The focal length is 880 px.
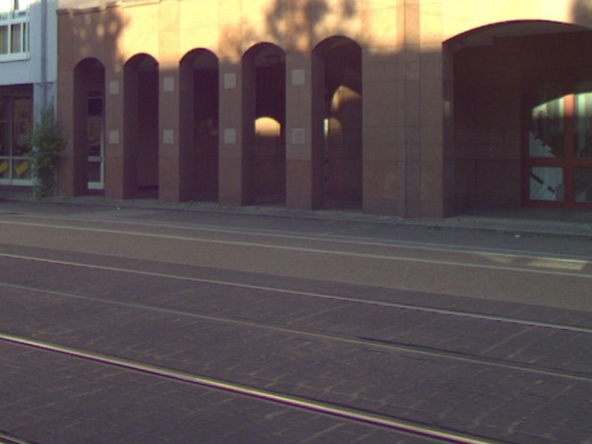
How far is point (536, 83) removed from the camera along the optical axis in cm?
1980

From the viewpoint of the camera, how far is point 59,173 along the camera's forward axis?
2285 cm

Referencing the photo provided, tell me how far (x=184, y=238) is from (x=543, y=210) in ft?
25.5

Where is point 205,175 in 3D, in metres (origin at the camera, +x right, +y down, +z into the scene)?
(-2.63, -1.31, 25.61)

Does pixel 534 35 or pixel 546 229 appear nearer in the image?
pixel 546 229

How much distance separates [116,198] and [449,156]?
7.99 m

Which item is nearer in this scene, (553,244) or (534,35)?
(553,244)

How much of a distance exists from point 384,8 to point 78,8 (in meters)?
8.69

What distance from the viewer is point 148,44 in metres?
20.9

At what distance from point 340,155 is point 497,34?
172 inches

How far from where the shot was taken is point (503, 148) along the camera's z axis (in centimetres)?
1992

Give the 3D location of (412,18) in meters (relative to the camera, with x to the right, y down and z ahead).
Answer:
(2.21, -3.84, 17.36)

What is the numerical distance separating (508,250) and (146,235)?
16.4 feet

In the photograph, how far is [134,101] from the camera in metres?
21.9

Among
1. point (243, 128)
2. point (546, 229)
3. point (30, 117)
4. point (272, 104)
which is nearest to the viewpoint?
point (546, 229)

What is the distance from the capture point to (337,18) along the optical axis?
59.8 ft

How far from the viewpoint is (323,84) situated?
62.8ft

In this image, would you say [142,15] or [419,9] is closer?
[419,9]

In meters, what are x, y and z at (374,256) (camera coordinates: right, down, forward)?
(0.90, 0.38, 11.12)

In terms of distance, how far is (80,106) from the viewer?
891 inches

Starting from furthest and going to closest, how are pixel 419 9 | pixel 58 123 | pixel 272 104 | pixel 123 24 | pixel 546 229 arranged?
pixel 272 104 > pixel 58 123 > pixel 123 24 > pixel 419 9 > pixel 546 229

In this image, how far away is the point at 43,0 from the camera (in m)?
22.7

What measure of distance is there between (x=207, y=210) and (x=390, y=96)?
434cm
